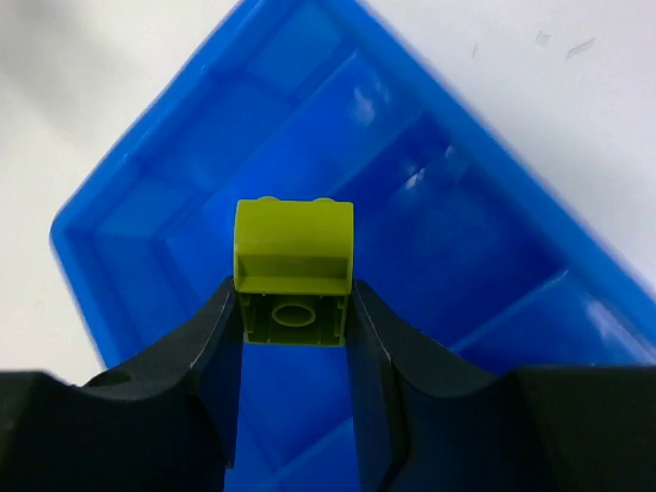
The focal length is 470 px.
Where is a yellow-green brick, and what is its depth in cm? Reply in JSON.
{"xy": [294, 246], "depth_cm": 12.0}
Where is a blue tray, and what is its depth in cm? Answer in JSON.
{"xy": [302, 103], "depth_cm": 28.3}
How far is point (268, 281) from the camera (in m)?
0.127
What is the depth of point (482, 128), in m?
0.159
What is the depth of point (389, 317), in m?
0.107
